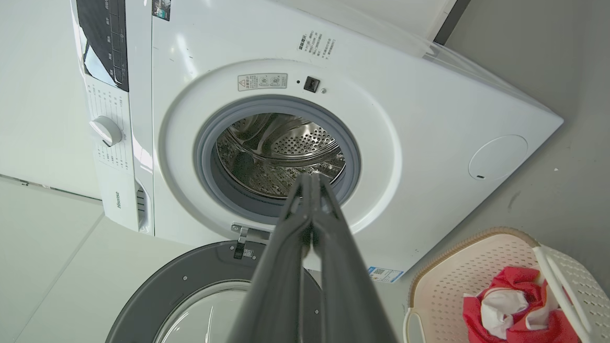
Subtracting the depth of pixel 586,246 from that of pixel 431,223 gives 22.1 centimeters.
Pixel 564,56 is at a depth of 49.2 centimeters.
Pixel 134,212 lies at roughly 61.5 centimeters from the camera.
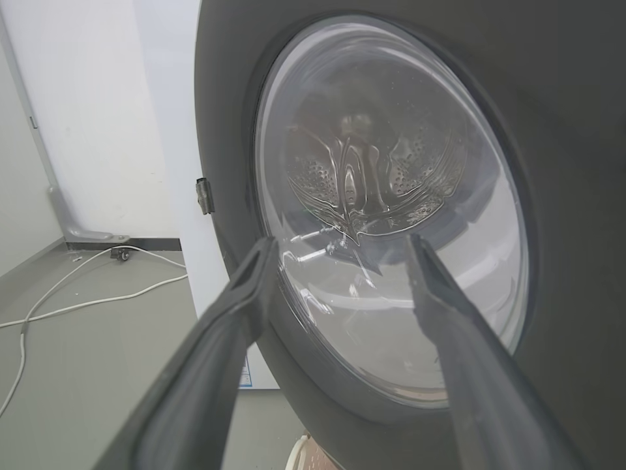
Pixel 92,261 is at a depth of 118.4 centimeters.
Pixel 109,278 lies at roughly 109.4 centimeters from the camera.
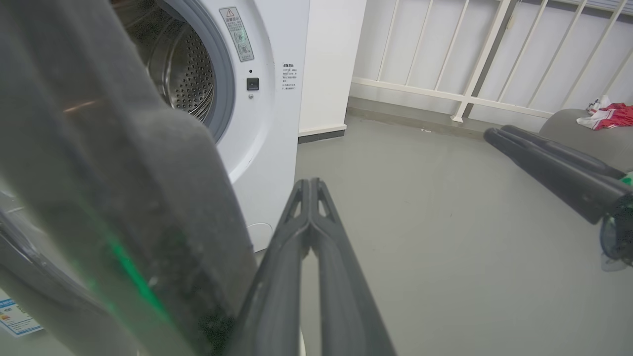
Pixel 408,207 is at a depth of 94.9 centimeters.
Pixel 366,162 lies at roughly 118.9 centimeters from the camera.
